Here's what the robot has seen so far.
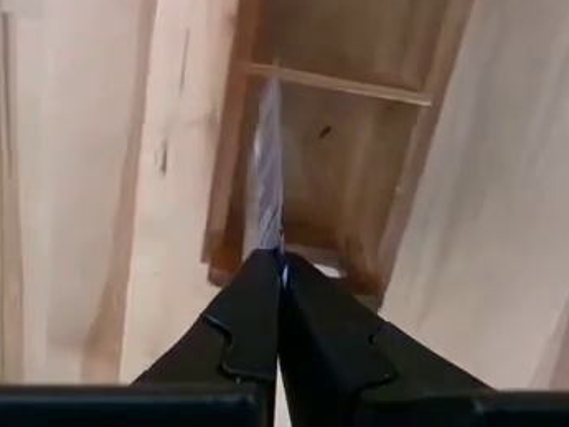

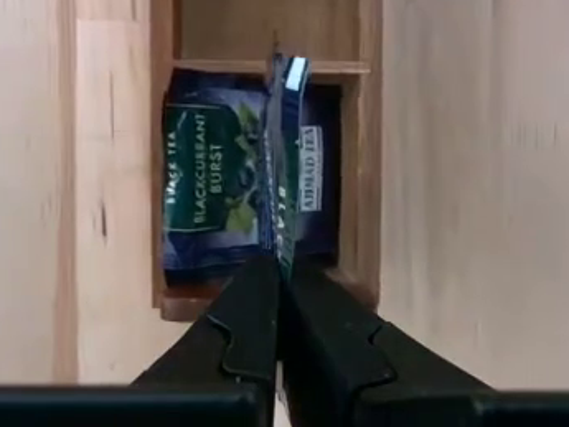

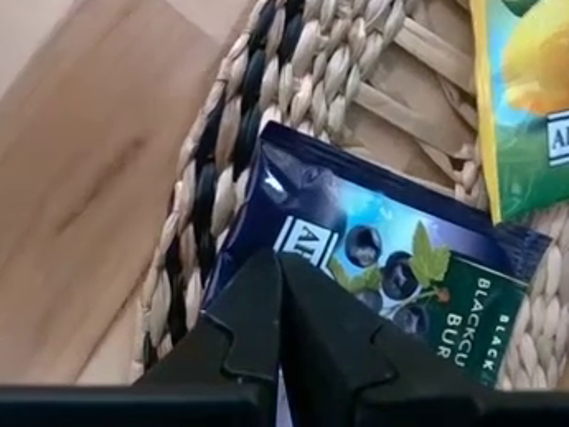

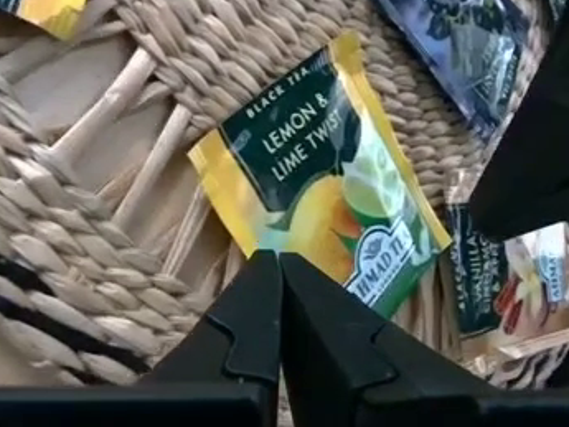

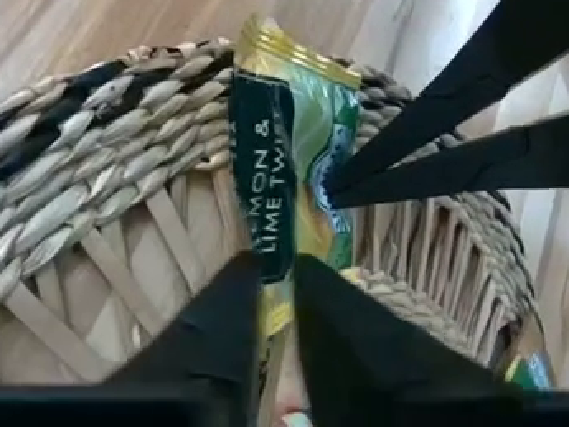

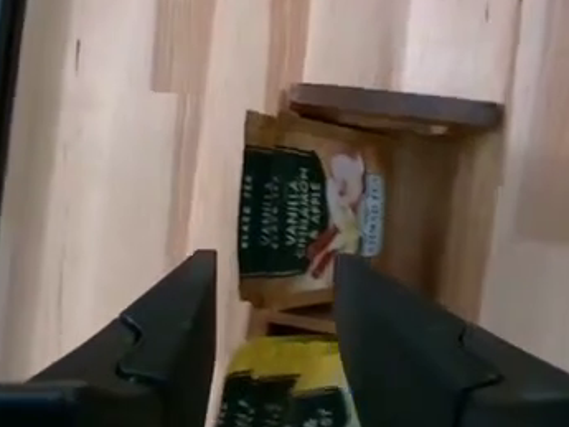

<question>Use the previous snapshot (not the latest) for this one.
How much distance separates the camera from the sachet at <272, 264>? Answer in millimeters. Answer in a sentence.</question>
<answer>It's 122 mm away.</answer>
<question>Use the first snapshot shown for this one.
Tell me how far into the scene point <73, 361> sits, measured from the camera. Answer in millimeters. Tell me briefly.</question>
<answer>Roughly 301 mm from the viewpoint.</answer>
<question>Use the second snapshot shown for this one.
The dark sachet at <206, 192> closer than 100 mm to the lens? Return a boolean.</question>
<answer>false</answer>
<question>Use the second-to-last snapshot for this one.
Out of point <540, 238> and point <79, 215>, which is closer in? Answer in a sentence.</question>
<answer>It's point <79, 215>.</answer>
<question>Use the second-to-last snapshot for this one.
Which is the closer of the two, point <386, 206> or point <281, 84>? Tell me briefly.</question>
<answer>point <281, 84></answer>
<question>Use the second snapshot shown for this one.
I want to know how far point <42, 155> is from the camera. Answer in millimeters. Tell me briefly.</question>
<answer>Close to 218 mm.</answer>
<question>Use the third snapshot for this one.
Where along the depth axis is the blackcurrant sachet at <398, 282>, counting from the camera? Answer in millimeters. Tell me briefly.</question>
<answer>About 96 mm from the camera.</answer>
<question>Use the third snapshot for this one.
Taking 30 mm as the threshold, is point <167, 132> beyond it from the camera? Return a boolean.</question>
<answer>true</answer>
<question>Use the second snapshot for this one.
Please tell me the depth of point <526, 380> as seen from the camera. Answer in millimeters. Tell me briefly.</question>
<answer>Around 246 mm.</answer>
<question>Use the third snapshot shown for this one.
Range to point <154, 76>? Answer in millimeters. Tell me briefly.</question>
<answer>80 mm or so.</answer>
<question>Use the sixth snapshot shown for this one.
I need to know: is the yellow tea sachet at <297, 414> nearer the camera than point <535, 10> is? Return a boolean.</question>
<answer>true</answer>
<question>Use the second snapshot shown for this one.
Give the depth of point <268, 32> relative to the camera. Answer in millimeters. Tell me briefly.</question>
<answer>About 216 mm from the camera.</answer>
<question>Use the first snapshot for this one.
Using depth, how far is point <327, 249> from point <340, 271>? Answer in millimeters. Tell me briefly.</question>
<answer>About 23 mm.</answer>
